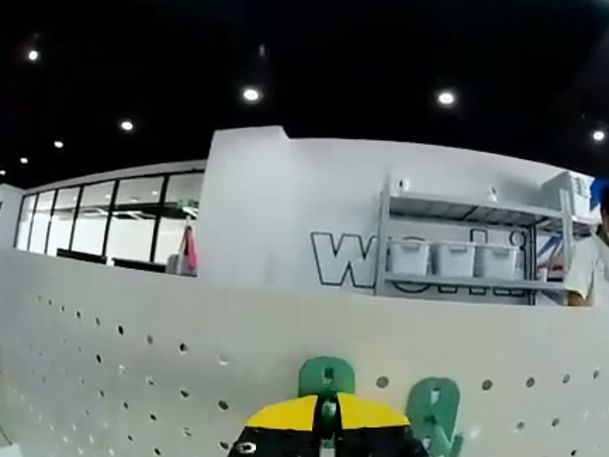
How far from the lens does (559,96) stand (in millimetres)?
1741

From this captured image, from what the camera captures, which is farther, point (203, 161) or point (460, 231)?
point (203, 161)

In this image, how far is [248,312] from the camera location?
136 millimetres

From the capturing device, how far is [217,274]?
2553 millimetres

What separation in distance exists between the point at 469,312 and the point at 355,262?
2.46m

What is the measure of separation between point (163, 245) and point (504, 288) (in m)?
3.81

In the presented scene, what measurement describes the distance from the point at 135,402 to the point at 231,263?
2.50 metres

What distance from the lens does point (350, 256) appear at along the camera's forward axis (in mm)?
2555

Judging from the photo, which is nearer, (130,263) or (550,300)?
(550,300)

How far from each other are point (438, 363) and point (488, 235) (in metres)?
2.75

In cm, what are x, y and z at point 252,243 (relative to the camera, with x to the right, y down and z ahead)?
(-45.9, 13.2, 259.9)

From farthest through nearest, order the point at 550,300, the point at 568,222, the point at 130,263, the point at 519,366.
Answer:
1. the point at 130,263
2. the point at 550,300
3. the point at 568,222
4. the point at 519,366

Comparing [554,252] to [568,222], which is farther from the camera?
[554,252]

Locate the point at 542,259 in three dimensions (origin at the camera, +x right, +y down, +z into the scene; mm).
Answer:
(2225, 234, 2135)

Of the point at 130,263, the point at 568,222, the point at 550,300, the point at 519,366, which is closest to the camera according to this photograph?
the point at 519,366

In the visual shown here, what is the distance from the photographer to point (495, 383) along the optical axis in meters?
0.10

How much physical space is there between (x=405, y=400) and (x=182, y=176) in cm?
401.7

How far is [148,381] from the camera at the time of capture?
5.57 inches

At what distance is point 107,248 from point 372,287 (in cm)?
376.1

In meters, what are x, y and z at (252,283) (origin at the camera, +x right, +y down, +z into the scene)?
(-0.457, 0.472, 2.539)

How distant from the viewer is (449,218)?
2.34 metres

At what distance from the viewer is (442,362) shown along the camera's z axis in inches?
4.44

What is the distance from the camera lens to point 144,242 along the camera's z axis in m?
3.60
